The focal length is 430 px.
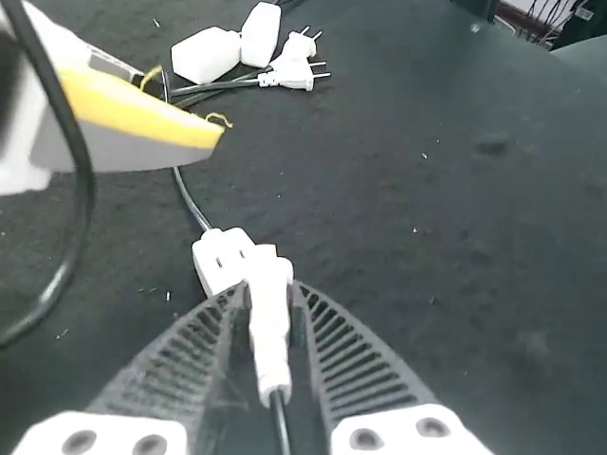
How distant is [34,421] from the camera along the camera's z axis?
17.1cm

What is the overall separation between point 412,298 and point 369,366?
0.130m

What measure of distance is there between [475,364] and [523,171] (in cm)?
13.1

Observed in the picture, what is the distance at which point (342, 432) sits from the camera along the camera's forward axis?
74 mm

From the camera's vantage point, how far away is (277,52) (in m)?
0.309

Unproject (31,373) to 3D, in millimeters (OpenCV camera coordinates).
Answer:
(-112, 64, 181)

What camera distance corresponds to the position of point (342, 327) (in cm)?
10.2

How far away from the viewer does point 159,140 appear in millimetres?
134

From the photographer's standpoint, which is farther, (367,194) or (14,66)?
(367,194)

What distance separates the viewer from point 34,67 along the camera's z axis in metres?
0.105

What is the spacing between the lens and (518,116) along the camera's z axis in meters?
0.294

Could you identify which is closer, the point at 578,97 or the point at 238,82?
the point at 238,82

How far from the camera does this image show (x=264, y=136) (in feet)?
0.857

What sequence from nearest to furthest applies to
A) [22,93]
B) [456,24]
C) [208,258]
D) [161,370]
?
[161,370] < [22,93] < [208,258] < [456,24]

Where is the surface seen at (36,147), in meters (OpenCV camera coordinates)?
(-0.073, -0.021, 0.121)

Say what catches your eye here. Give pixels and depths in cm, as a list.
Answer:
- outlet socket [219,262]: 17.1 cm
- two-prong plug [269,326]: 11.8 cm

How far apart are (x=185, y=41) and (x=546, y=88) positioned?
0.257 metres

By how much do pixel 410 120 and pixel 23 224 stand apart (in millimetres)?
230
